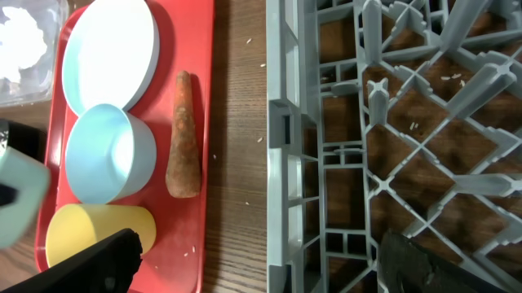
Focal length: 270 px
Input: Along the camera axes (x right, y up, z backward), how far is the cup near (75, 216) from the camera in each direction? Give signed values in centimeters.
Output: (-18.8, -7.2, -26.9)
